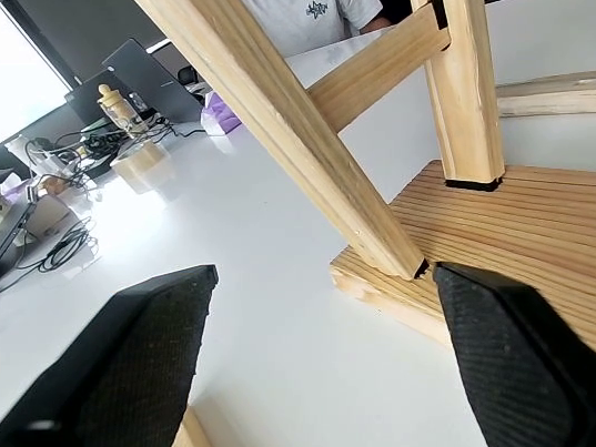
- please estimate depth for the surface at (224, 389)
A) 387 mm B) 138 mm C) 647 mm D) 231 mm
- D
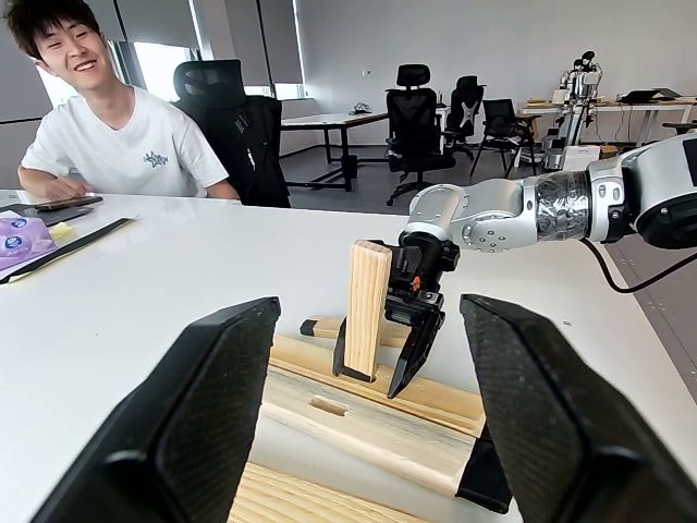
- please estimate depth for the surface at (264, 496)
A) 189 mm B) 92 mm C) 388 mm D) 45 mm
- A
